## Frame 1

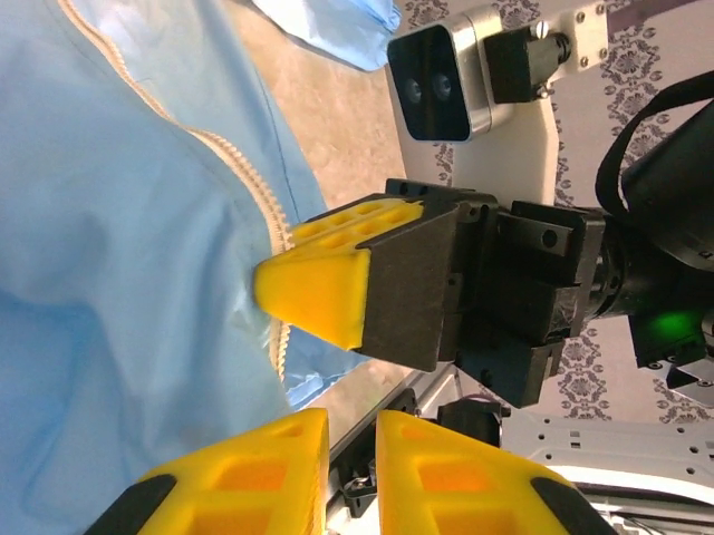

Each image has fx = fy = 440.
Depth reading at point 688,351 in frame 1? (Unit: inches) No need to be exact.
About 8 inches.

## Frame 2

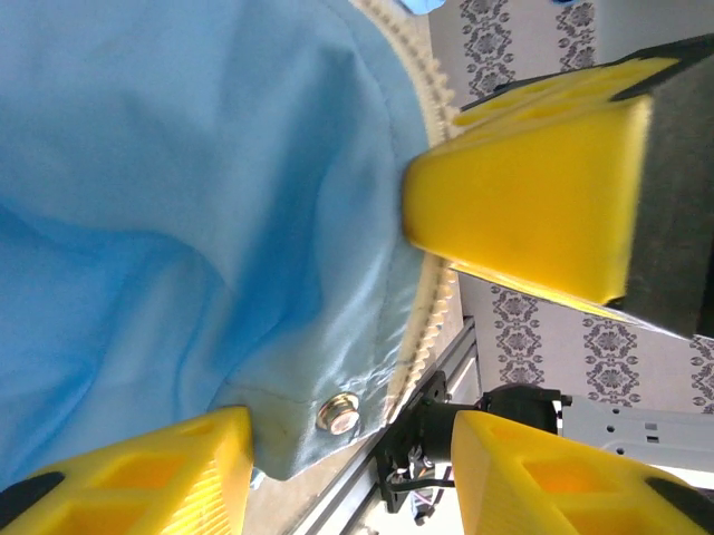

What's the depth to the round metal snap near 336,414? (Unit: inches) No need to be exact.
About 4 inches.

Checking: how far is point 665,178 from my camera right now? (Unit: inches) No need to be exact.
About 3 inches.

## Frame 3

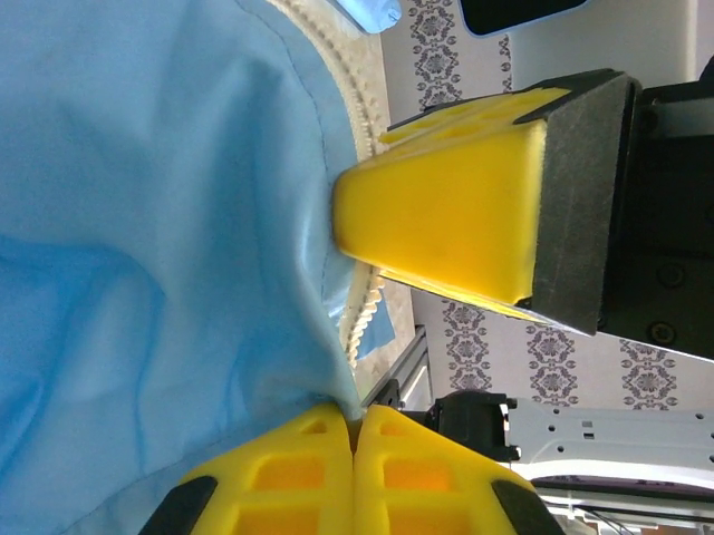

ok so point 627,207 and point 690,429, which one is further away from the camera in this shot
Point 690,429.

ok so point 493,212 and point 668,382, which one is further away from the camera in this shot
Point 668,382.

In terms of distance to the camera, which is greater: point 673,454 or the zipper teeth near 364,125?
Point 673,454.

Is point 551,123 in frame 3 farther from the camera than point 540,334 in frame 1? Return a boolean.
False

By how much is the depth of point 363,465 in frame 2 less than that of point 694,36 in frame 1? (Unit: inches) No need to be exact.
8 inches.

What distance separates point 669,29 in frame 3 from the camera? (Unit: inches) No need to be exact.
About 5 inches.

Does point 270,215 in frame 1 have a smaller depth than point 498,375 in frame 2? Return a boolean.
True

